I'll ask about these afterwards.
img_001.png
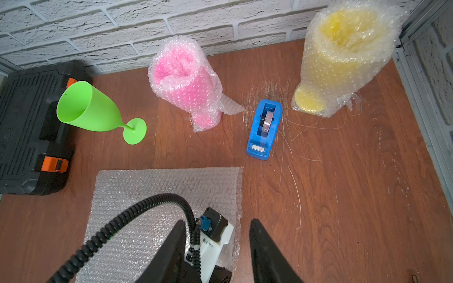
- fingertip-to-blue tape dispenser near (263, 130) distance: 266 mm
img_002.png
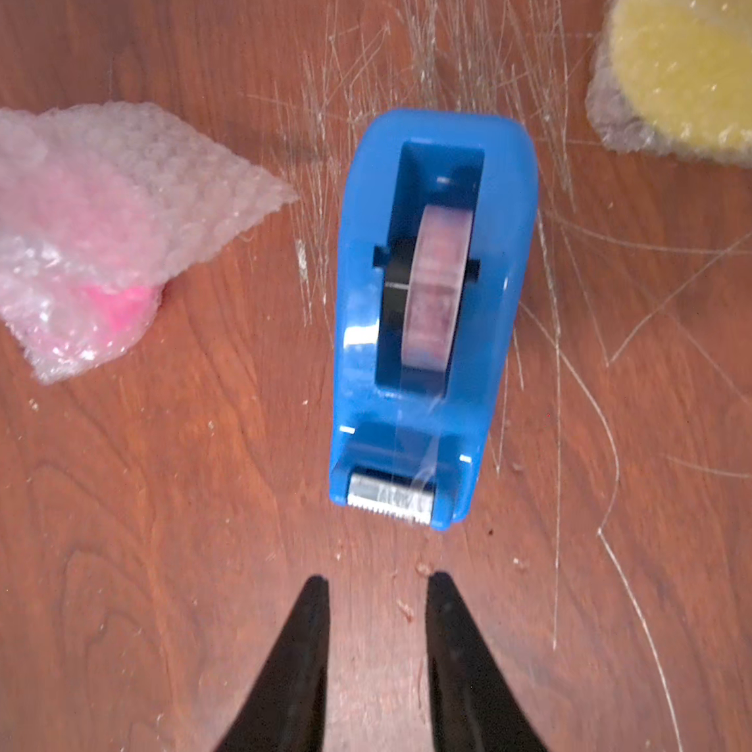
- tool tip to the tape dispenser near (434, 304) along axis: 44 mm
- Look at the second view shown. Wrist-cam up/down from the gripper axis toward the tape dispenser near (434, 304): up
